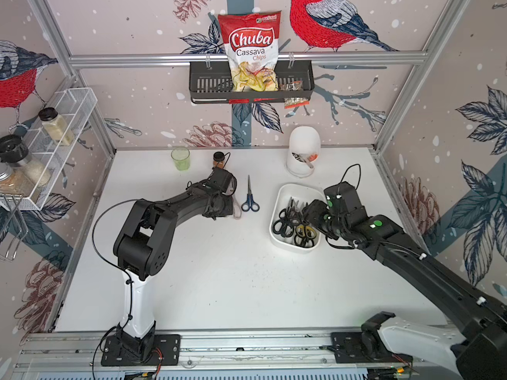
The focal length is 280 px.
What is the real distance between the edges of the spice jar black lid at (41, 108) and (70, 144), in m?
0.114
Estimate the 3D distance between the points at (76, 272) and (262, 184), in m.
0.703
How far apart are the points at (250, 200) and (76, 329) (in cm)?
66.2
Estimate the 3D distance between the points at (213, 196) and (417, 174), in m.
0.808
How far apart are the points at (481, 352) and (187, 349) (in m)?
0.638
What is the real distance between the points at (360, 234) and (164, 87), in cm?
84.9
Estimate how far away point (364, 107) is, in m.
1.161
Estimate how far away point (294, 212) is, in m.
1.000
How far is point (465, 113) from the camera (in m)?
0.810
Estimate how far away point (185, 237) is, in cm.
96.7
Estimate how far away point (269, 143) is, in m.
1.270
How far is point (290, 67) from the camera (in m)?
0.946
